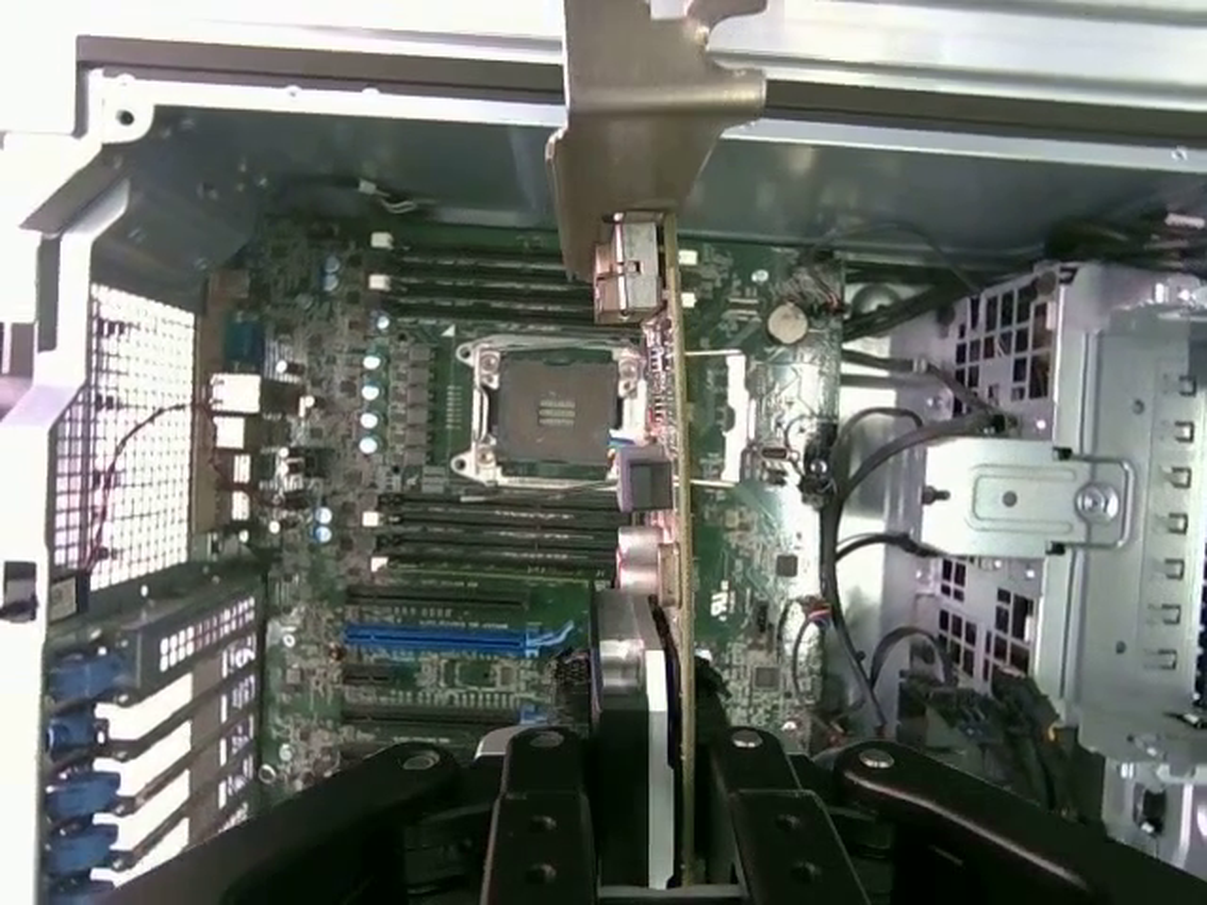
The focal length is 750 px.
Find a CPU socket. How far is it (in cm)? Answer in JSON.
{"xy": [559, 400], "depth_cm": 37.1}
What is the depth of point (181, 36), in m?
0.22
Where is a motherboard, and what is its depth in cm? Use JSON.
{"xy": [429, 470], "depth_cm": 37.2}
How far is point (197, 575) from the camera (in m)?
0.34
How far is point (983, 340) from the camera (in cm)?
36.0
